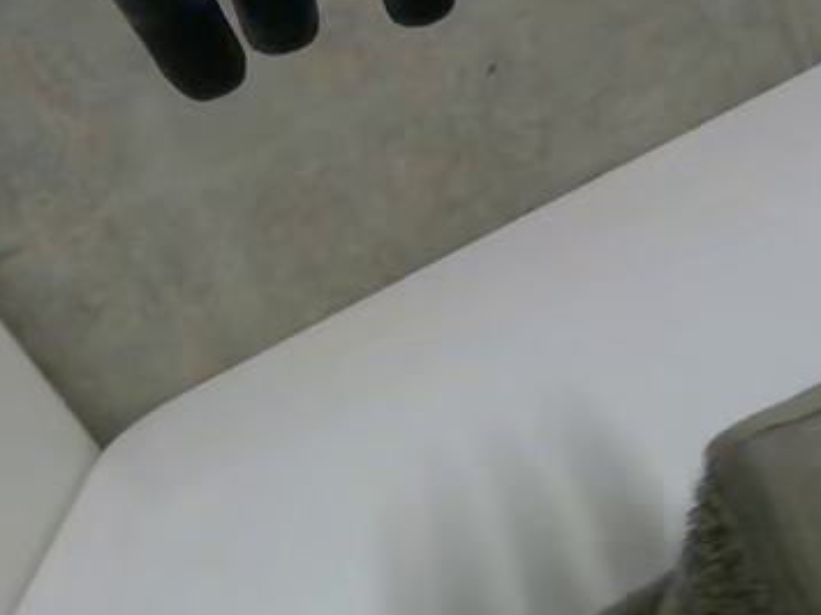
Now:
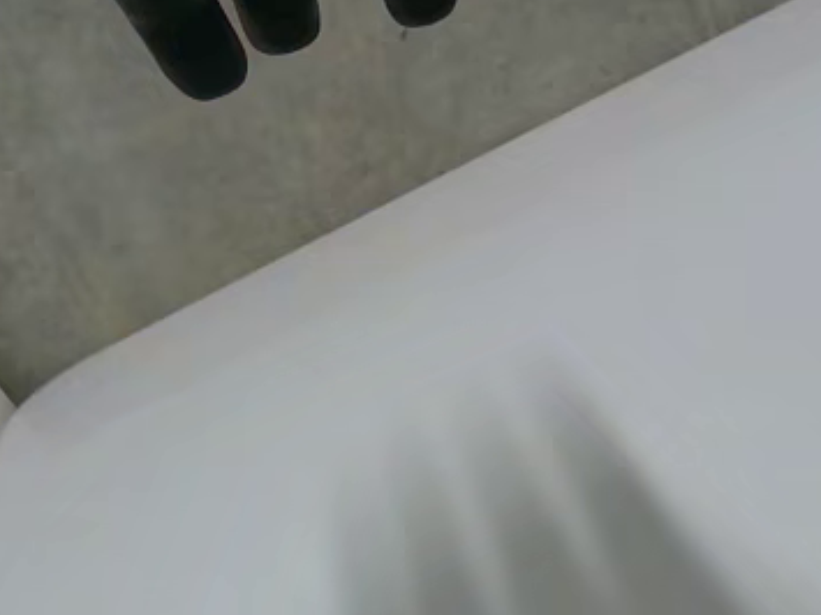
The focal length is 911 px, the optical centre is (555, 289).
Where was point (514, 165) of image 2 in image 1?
[606, 203]
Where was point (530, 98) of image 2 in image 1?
[620, 132]
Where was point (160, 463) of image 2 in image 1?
[250, 526]
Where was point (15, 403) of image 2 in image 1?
[100, 446]
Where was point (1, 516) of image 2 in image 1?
[88, 575]
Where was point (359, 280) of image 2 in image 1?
[449, 328]
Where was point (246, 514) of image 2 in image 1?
[344, 594]
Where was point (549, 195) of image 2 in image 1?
[647, 238]
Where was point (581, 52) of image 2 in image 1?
[673, 83]
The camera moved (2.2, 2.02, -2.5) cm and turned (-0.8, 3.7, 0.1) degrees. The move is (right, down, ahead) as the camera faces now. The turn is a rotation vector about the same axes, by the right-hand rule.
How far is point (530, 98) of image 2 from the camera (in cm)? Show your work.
Same point in image 1: (620, 132)
Lens distortion: small
Without the rotation = (620, 132) rotated by (0.8, -3.7, -0.1) degrees = (561, 119)
Disparity in x = 561 − 530 = 31 px
Pixels from centre = 561 − 555 = 6 px
Depth = (focal length × move right − pixels from centre × move ahead) / disparity = (911 × 2.2 − 6 × (-2.5)) / 31 = (2004.2 − (-15)) / 31 = 2019.2 / 31 = 65.1 cm
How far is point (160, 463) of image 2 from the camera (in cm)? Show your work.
Same point in image 1: (250, 526)
Lens distortion: small
Without the rotation = (250, 526) rotated by (0.8, -3.7, -0.1) degrees = (185, 519)
Disparity in y = 519 − 463 = 56 px
Pixels from centre = 519 − 289 = 230 px
Depth = (focal length × move down − pixels from centre × move ahead) / disparity = (911 × 2.02 − 230 × (-2.5)) / 56 = (1840.22 − (-575)) / 56 = 2415.22 / 56 = 43.1 cm
